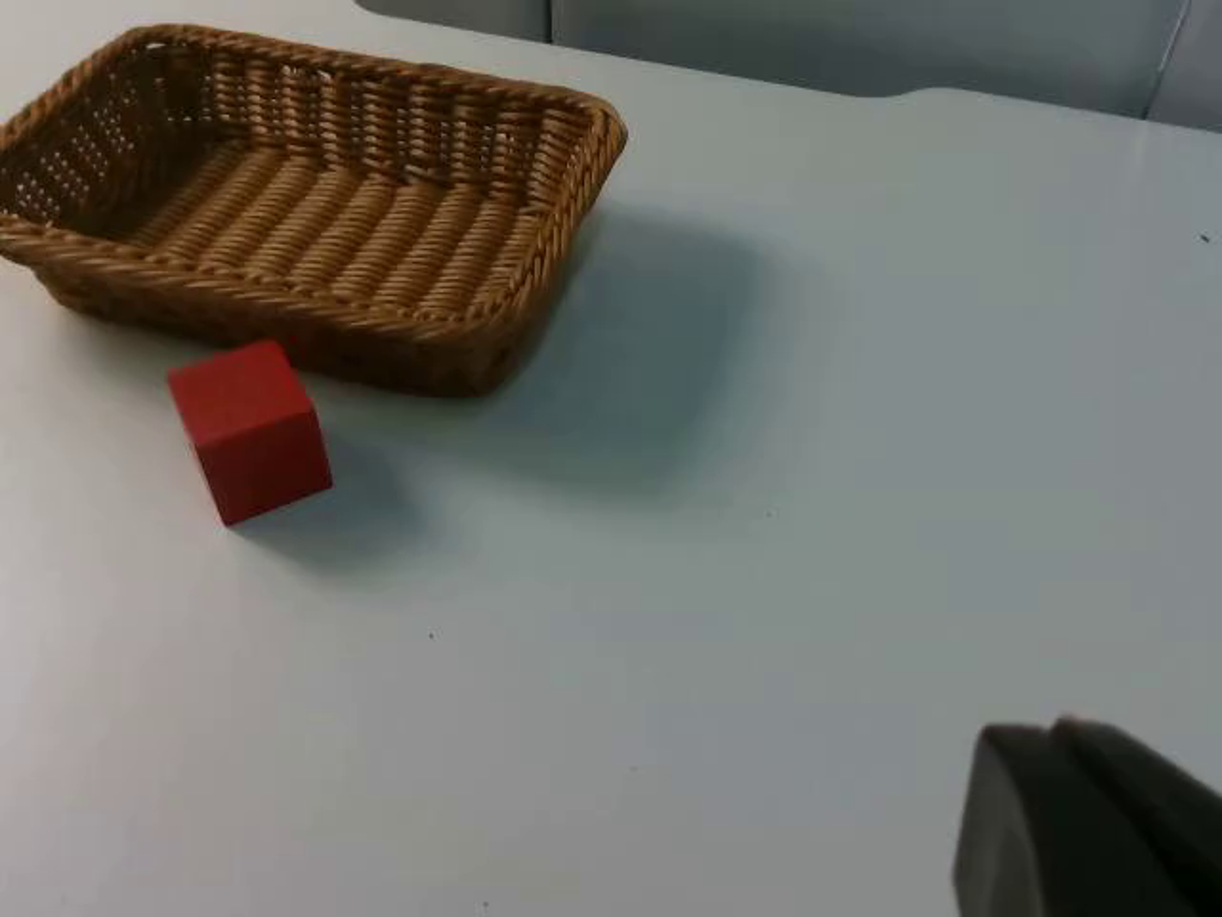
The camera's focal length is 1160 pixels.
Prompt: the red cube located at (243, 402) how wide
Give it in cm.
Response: 4.7 centimeters wide.

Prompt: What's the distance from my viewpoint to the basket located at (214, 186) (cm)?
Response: Around 65.7 centimeters.

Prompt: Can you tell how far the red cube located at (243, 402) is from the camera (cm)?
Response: Around 47.2 centimeters.

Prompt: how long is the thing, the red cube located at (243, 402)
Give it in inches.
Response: It measures roughly 2.6 inches.

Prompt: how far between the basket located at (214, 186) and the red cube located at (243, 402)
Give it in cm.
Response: Around 24.1 centimeters, point to point.

